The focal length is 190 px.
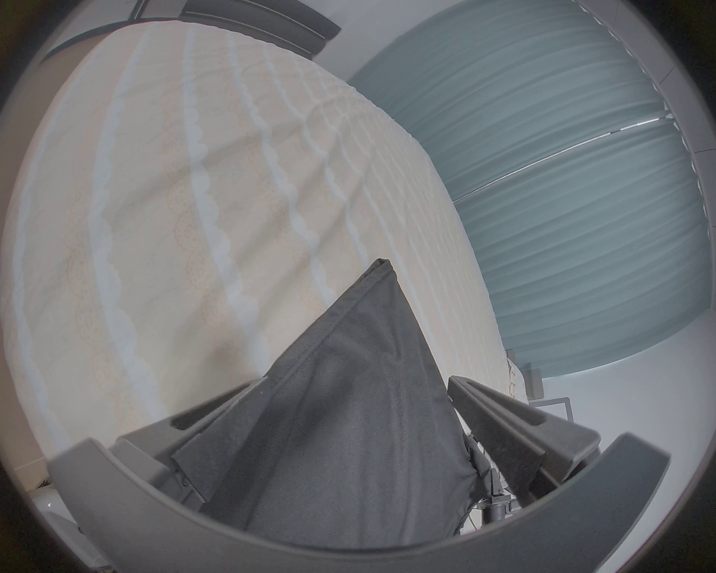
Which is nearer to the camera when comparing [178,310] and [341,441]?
[178,310]

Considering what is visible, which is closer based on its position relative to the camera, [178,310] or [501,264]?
[178,310]

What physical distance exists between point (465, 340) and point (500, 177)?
1.339 m

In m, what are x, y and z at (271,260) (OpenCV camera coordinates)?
(-0.068, -0.020, 0.144)

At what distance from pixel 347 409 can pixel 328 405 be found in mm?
21

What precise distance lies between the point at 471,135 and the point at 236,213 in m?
1.712

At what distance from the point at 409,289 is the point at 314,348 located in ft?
0.635

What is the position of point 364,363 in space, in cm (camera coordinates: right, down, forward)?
(0.7, 7.4, 17.8)

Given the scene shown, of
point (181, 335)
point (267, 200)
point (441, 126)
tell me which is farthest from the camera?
point (441, 126)

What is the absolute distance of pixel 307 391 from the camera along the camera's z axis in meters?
0.130

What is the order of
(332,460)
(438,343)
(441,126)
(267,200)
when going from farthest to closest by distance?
(441,126) → (438,343) → (267,200) → (332,460)

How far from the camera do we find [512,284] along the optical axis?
124.8cm

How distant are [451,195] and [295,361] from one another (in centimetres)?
160.9

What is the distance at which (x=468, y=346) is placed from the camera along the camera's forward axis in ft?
1.506

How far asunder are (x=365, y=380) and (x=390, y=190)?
34.8 centimetres

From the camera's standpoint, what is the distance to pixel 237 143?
0.461 ft

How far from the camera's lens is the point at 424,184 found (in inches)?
24.68

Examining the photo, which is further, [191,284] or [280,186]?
[280,186]

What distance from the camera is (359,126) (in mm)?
371

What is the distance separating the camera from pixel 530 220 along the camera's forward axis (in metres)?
1.044

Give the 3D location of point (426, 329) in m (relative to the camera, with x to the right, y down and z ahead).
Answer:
(0.112, 0.071, 0.301)

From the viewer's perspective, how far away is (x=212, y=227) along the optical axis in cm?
11.5

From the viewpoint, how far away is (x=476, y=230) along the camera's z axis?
4.271 ft
